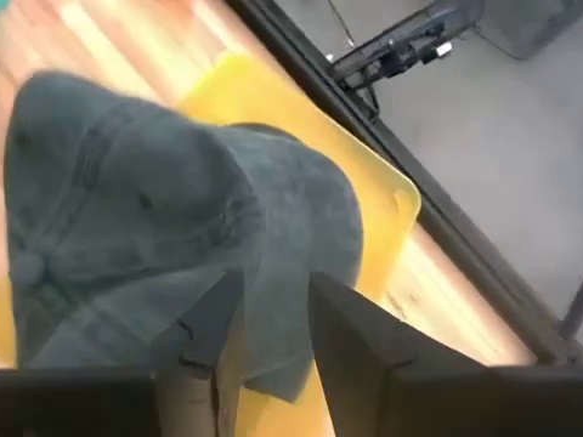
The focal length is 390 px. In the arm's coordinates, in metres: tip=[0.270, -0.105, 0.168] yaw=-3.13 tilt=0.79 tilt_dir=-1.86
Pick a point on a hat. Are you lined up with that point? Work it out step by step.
Hat: pixel (163, 244)
Where the gripper would land if it went straight down: (183, 343)
Error right in the picture ~ -0.027 m
Error up in the picture ~ 0.037 m
Picture right, in the arm's axes = (cos(yaw), sin(yaw)) = (cos(-3.13), sin(-3.13)) = (-1.000, -0.012)
Picture up, in the arm's axes = (-sin(yaw), cos(yaw)) = (0.012, -1.000)
Move = error right * picture right + error up * picture up = -0.027 * (-1.000, -0.012) + 0.037 * (0.012, -1.000) = (0.027, -0.037) m
Goal = tip + move = (0.270, -0.105) + (0.027, -0.037) = (0.297, -0.142) m
Distance to move = sqrt(0.027**2 + (-0.037)**2) = 0.046 m
Lined up (within 0.02 m)? 0.046 >= 0.02, so no
